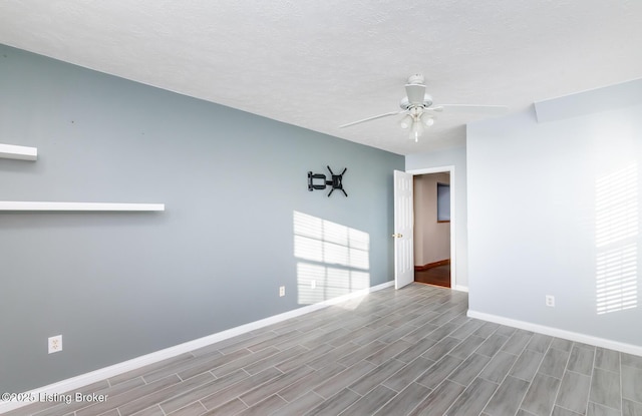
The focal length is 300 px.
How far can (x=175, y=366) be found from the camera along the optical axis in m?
2.68

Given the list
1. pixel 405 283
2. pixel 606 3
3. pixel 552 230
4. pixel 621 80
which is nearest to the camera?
pixel 606 3

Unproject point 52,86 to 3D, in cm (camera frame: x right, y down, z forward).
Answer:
(-210, -95, 232)

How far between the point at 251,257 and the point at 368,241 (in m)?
2.33

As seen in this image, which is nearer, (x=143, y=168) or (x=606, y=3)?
(x=606, y=3)

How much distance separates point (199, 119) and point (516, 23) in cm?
281

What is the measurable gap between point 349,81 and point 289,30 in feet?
2.85

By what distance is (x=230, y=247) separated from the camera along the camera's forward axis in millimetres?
3314

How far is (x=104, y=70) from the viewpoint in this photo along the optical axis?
2510mm

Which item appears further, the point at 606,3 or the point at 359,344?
the point at 359,344

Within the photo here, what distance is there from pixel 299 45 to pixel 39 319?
2.81 m

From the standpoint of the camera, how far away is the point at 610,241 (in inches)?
116

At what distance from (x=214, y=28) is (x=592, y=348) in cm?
438

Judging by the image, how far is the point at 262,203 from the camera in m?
3.63

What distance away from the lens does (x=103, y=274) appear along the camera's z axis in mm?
2504

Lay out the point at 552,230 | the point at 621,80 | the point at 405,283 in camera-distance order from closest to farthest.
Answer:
the point at 621,80, the point at 552,230, the point at 405,283

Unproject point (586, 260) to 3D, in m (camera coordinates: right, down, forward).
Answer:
(2.76, 0.54, 3.08)

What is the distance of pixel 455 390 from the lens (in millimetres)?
2287

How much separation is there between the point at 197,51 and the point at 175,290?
2144 millimetres

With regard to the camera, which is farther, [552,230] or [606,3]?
[552,230]

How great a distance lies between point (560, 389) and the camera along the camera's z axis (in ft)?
7.50

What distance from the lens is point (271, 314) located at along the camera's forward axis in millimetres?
3662

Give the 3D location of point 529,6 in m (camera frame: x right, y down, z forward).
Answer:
(1.22, -1.18, 1.74)
